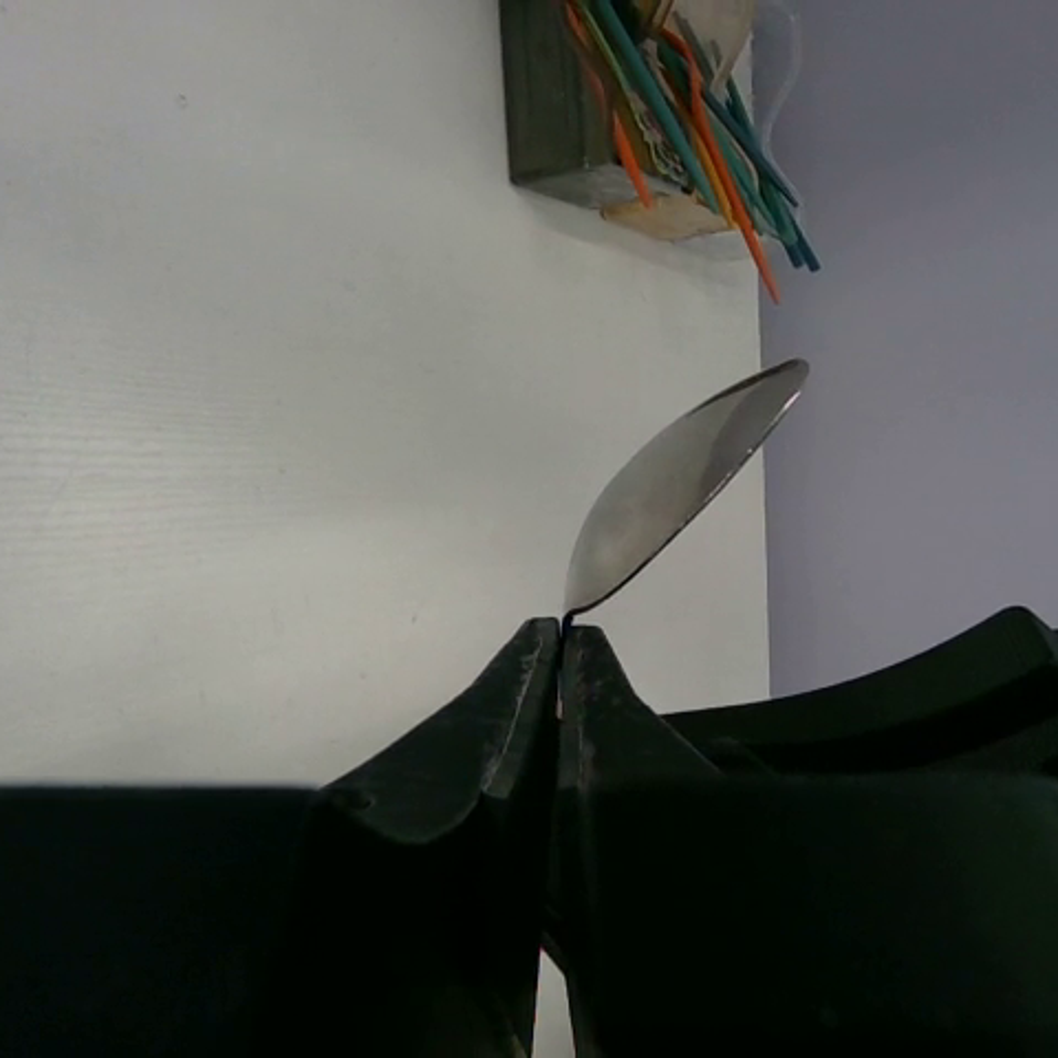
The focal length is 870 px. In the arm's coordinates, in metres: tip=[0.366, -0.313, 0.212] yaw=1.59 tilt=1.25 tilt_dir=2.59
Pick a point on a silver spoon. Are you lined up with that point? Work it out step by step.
Silver spoon: pixel (664, 494)
Going straight down, the gripper lands at: (28, 615)
Error right in the image ≈ -0.005 m (measured parallel to the ground, though from here the point appears right of the landing spot)
Error up in the image ≈ 0.024 m
Image right, in the arm's axes = (cos(yaw), sin(yaw)) = (cos(1.59), sin(1.59)) = (-0.019, 1.000)
Image up, in the arm's axes = (-sin(yaw), cos(yaw)) = (-1.000, -0.019)
Move = error right · image right + error up · image up = -0.005 · (-0.019, 1.000) + 0.024 · (-1.000, -0.019) = (-0.024, -0.005) m
Goal = tip + move = (0.366, -0.313) + (-0.024, -0.005) = (0.342, -0.318) m
Length of the move = √((-0.024)² + (-0.005)²) = 0.025 m
Lined up (within 0.02 m)? 0.025 ≥ 0.02, so no
